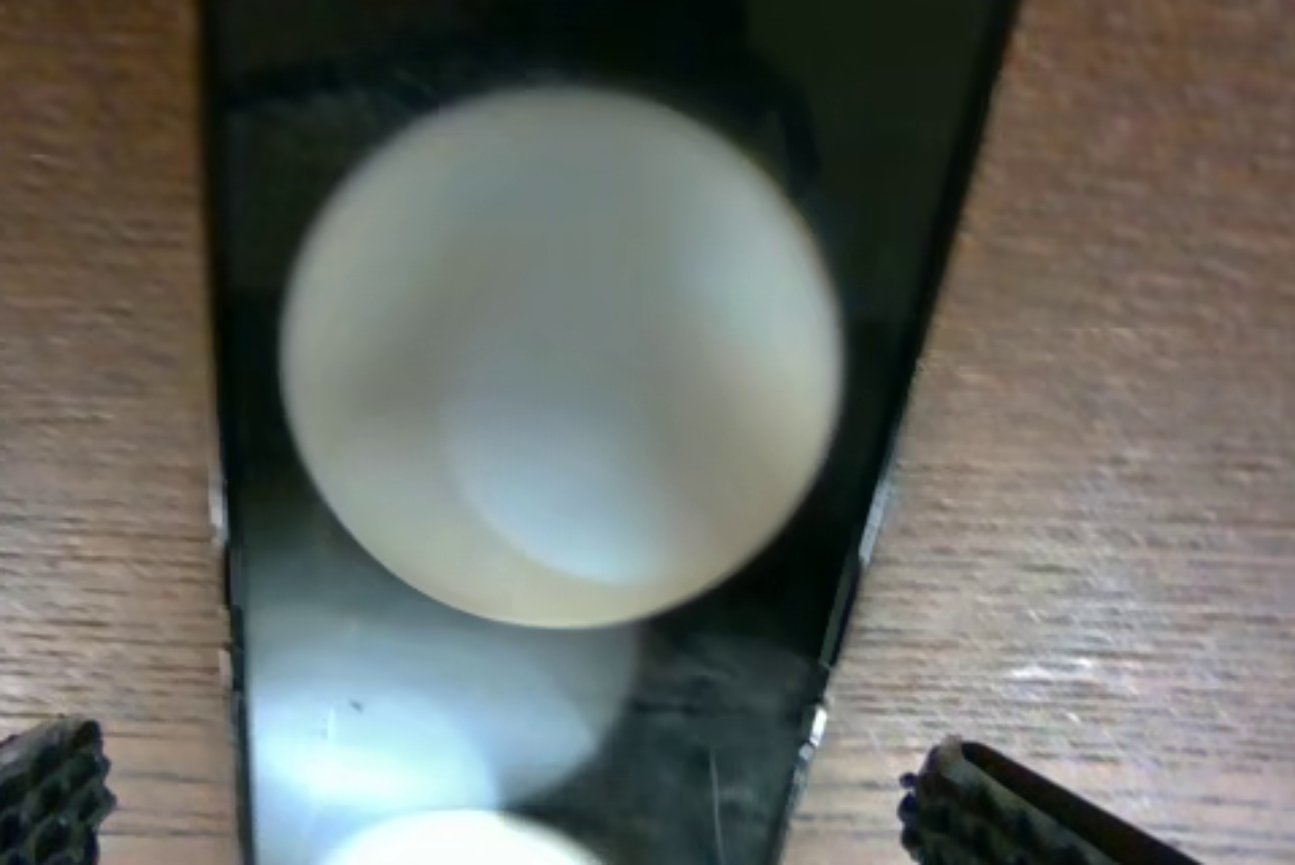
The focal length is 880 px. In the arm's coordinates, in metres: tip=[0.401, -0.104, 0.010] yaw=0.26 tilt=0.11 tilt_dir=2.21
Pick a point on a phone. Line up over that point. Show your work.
Phone: pixel (521, 785)
Going straight down, the gripper lands at: (525, 689)
Offset right in the picture ≈ -0.001 m
Offset up in the picture ≈ -0.015 m
Picture right, in the arm's axes = (cos(yaw), sin(yaw)) = (cos(0.26), sin(0.26)) = (0.966, 0.257)
Picture up, in the arm's axes = (-sin(yaw), cos(yaw)) = (-0.257, 0.966)
Move = offset right × picture right + offset up × picture up = -0.001 × (0.966, 0.257) + (-0.015) × (-0.257, 0.966) = (0.003, -0.015) m
Target = tip + move = (0.401, -0.104) + (0.003, -0.015) = (0.404, -0.119) m
Length of the move = √(0.003² + (-0.015)²) = 0.015 m
Lined up before the move (within 0.02 m)? 0.015 < 0.02, so yes
